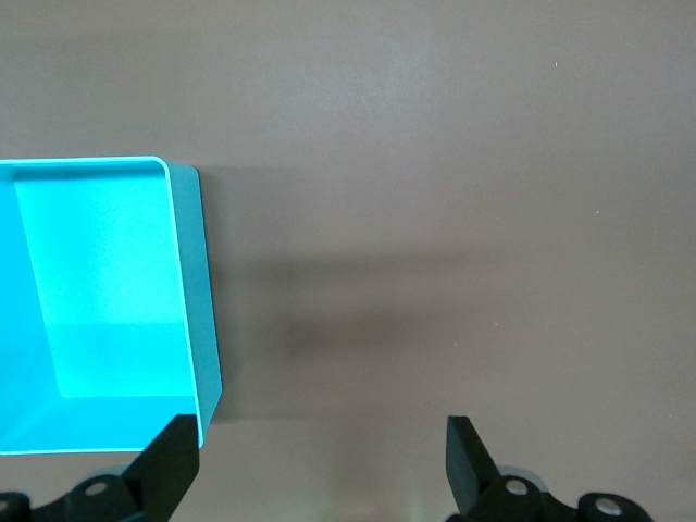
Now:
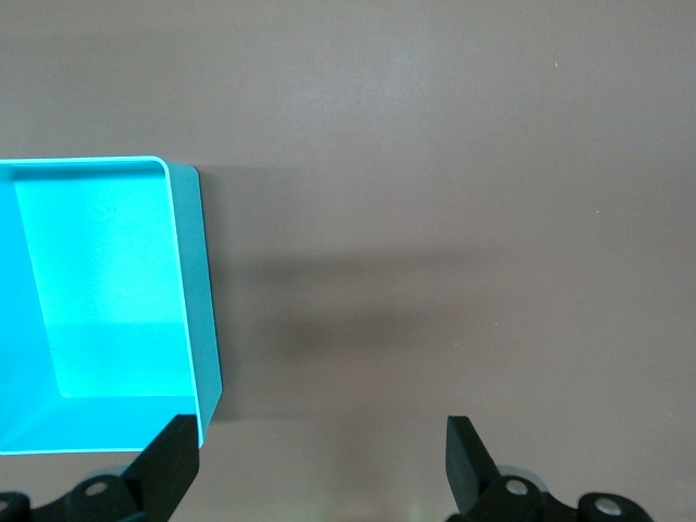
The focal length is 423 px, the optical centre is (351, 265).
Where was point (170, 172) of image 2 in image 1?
[170, 172]
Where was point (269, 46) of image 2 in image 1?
[269, 46]
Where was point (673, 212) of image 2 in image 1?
[673, 212]
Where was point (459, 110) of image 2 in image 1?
[459, 110]
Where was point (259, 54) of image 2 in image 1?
[259, 55]
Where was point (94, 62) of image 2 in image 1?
[94, 62]
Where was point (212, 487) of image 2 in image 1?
[212, 487]
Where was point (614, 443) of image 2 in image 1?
[614, 443]
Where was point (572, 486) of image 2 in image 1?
[572, 486]
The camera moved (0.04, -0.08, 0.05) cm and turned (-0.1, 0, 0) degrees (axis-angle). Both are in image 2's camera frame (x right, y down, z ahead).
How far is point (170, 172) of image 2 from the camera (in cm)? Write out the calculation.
Match in image 1: (170, 172)
Lens distortion: small
Without the rotation = (170, 172) rotated by (0.1, 0, 0) degrees = (170, 171)
Parallax in y = 171 − 172 = -1 px, too small to triangulate
Depth ≈ 38.9 cm
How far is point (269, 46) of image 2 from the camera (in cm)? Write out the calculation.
Match in image 1: (269, 46)
Lens distortion: small
Without the rotation = (269, 46) rotated by (0.1, 0, 0) degrees = (269, 45)
Parallax in y = 45 − 46 = -1 px, too small to triangulate
Depth ≈ 46.0 cm
